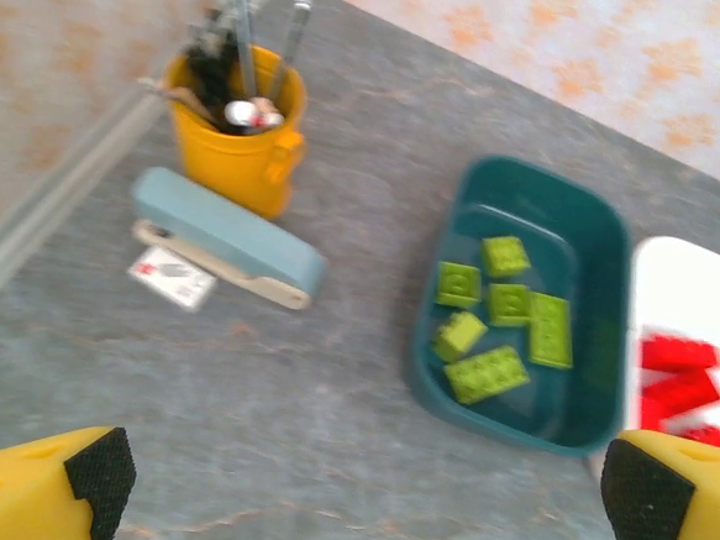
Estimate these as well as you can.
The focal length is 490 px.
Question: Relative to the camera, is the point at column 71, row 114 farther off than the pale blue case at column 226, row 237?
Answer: yes

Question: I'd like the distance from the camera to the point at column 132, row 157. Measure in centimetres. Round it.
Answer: I'd estimate 43 centimetres.

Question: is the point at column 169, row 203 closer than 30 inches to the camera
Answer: yes

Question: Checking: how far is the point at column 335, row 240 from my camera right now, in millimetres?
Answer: Its depth is about 436 millimetres.

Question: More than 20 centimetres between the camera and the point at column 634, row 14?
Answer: yes

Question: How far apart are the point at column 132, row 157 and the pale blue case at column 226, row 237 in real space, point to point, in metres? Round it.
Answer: Close to 0.15 metres.

